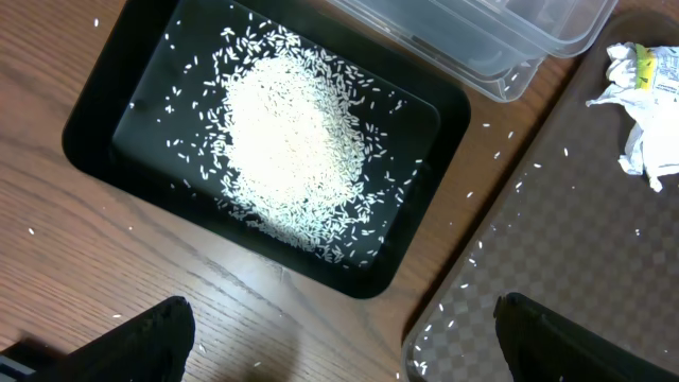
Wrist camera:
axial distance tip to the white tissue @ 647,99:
22.1 centimetres
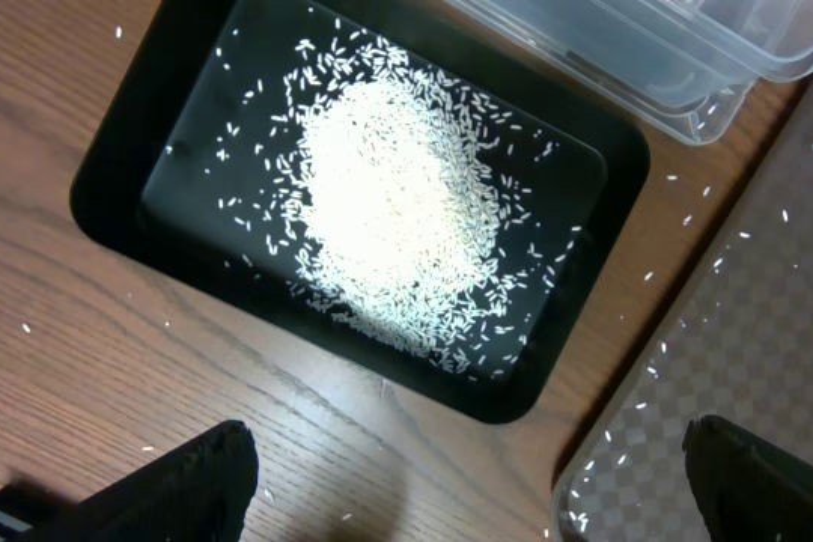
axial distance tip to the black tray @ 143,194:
20.7 centimetres
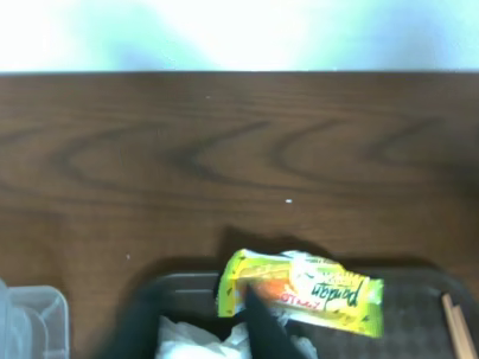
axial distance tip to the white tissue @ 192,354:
10.3 centimetres
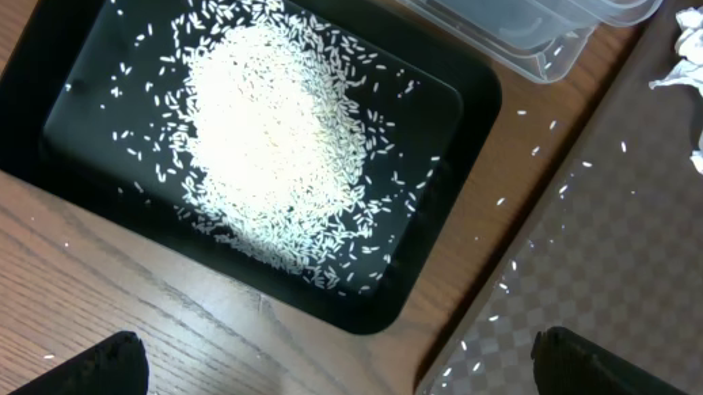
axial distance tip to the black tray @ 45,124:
20.8 centimetres
